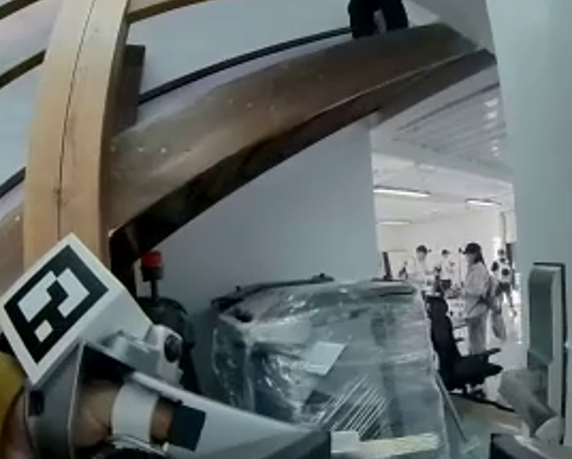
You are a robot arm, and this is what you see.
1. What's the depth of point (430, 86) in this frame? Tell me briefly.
Point (430, 86) sits about 2.18 meters away.
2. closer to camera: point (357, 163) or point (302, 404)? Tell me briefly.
Point (302, 404) is closer to the camera.
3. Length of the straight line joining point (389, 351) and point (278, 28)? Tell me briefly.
It's about 2.67 meters.
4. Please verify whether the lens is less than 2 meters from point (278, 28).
No
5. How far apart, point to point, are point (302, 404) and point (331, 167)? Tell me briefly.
About 1.98 meters.
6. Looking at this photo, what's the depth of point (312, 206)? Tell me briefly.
2.44 meters from the camera.
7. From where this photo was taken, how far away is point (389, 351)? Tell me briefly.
Roughly 0.98 meters from the viewpoint.
